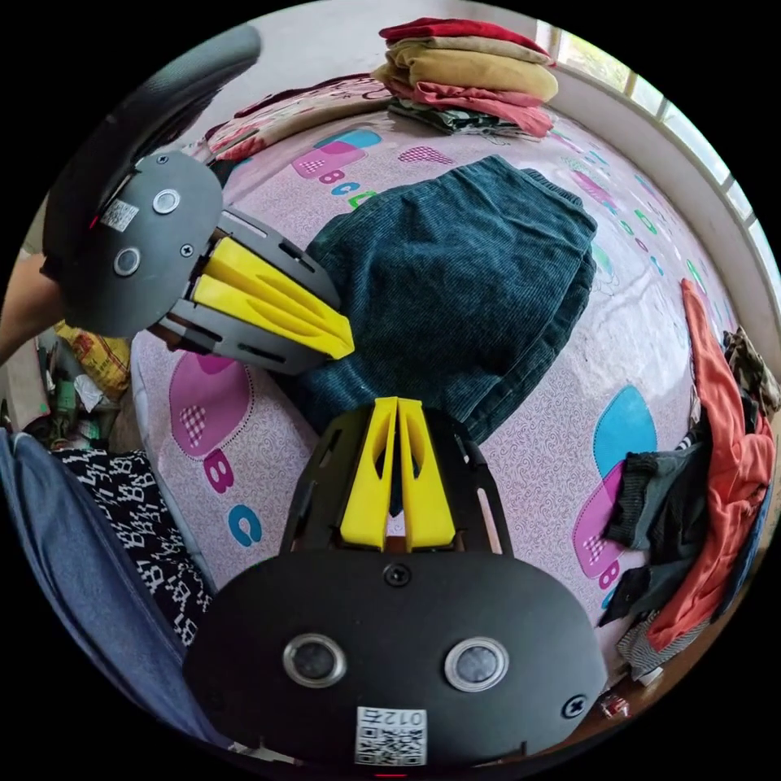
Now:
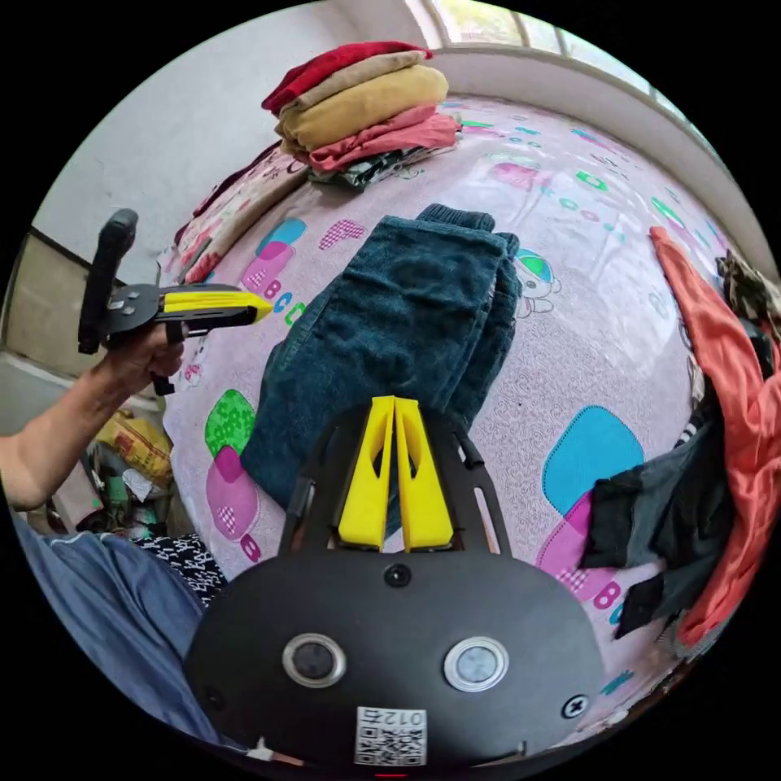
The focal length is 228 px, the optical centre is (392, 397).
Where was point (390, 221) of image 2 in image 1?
[500, 160]
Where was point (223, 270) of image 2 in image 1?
[267, 155]
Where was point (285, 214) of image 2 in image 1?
[356, 126]
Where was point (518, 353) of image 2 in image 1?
[586, 317]
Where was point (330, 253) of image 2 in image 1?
[412, 166]
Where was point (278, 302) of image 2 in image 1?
[340, 187]
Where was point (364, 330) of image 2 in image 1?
[469, 228]
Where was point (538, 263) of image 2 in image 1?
[603, 257]
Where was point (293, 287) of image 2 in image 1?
[361, 179]
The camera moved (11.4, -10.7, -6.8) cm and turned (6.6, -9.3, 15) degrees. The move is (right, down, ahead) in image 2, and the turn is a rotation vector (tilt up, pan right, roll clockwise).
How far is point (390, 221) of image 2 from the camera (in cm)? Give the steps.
Match in image 1: (500, 160)
Lens distortion: too large to triangulate
Depth ≈ 31.4 cm
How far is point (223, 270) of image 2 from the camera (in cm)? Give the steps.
Match in image 1: (267, 155)
Lens distortion: too large to triangulate
Depth ≈ 58.1 cm
